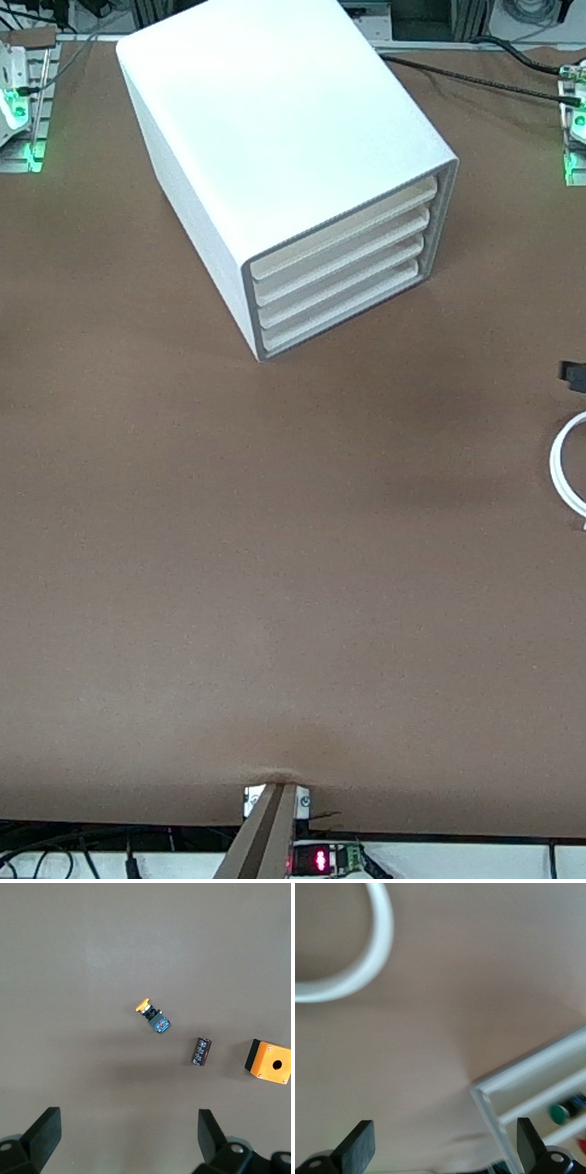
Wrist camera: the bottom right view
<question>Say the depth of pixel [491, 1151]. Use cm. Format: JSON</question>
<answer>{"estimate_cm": 72.6}</answer>
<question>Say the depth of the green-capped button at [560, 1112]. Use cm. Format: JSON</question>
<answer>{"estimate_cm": 41.8}</answer>
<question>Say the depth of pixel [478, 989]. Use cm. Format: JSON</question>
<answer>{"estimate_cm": 32.7}</answer>
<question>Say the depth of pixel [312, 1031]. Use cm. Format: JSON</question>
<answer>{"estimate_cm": 29.5}</answer>
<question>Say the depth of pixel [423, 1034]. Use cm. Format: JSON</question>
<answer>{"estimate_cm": 34.9}</answer>
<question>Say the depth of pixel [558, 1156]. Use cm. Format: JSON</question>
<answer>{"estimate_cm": 9.8}</answer>
